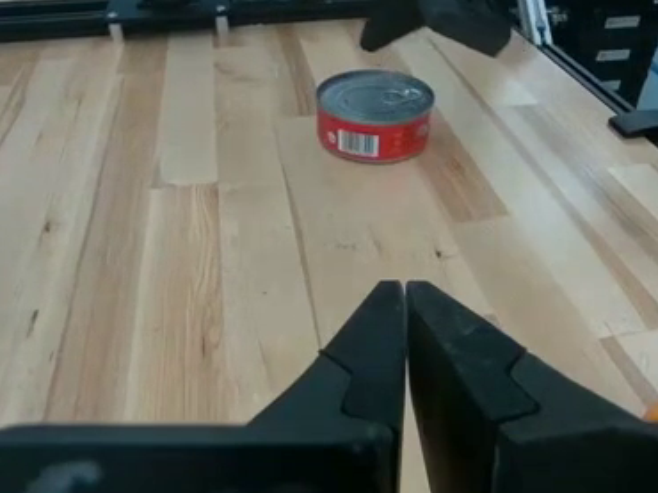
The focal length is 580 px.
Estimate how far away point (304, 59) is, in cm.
54.8
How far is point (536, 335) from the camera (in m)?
0.281
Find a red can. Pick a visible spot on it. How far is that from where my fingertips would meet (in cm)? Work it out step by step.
Where the fingertips would meet: at (409, 305), depth: about 11.0 cm
Red can: at (374, 120), depth: about 38.5 cm
Forward = object depth - fingertip depth = 38.5 - 11.0 = 27.5 cm
Right of the fingertips: about 0.2 cm
Down from the fingertips: about -7.6 cm
Straight-line distance = sqrt(forward^2 + right^2 + down^2) = sqrt(27.5^2 + 0.2^2 + (-7.6)^2) = 28.5 cm
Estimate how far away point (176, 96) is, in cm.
48.4
